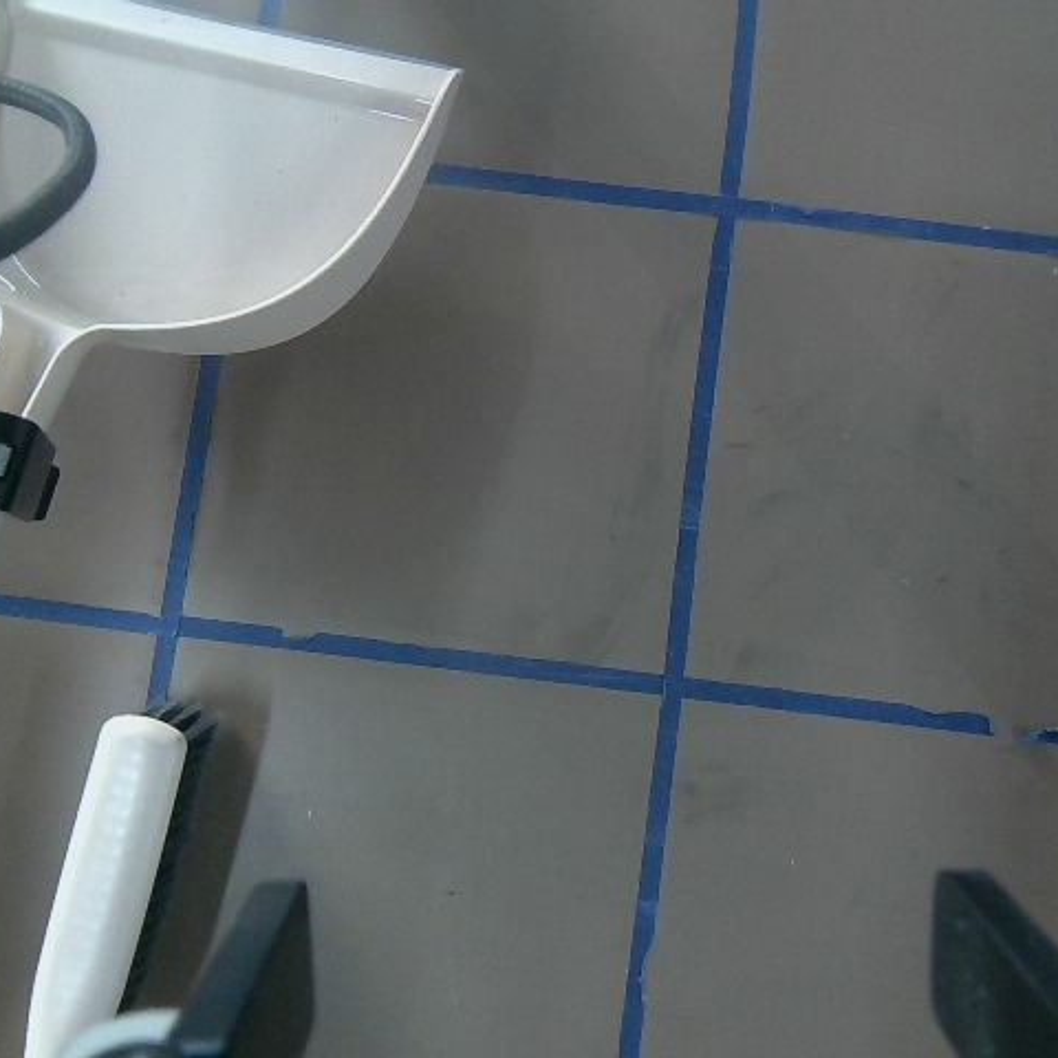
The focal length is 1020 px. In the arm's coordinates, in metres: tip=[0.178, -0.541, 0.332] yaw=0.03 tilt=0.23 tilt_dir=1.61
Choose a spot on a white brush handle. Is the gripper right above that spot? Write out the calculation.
White brush handle: pixel (131, 787)
Spot straight below the gripper: (572, 745)
Error right in the image ≈ -0.187 m
Error up in the image ≈ -0.009 m
Image right, in the arm's axes = (cos(yaw), sin(yaw)) = (cos(0.03), sin(0.03)) = (1.000, 0.030)
Image up, in the arm's axes = (-sin(yaw), cos(yaw)) = (-0.030, 1.000)
Move = error right * image right + error up * image up = -0.187 * (1.000, 0.030) + (-0.009) * (-0.030, 1.000) = (-0.187, -0.015) m
Target = tip + move = (0.178, -0.541) + (-0.187, -0.015) = (-0.009, -0.556) m
Distance to move = sqrt((-0.187)^2 + (-0.015)^2) = 0.188 m
Lined up (within 0.02 m)? 0.188 >= 0.02, so no
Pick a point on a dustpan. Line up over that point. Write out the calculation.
Dustpan: pixel (263, 155)
Spot straight below the gripper: (572, 745)
Error right in the image ≈ -0.123 m
Error up in the image ≈ 0.248 m
Image right, in the arm's axes = (cos(yaw), sin(yaw)) = (cos(0.03), sin(0.03)) = (1.000, 0.030)
Image up, in the arm's axes = (-sin(yaw), cos(yaw)) = (-0.030, 1.000)
Move = error right * image right + error up * image up = -0.123 * (1.000, 0.030) + 0.248 * (-0.030, 1.000) = (-0.130, 0.244) m
Target = tip + move = (0.178, -0.541) + (-0.130, 0.244) = (0.048, -0.297) m
Distance to move = sqrt((-0.130)^2 + 0.244^2) = 0.276 m
Lined up before moving (within 0.02 m)? 0.276 >= 0.02, so no
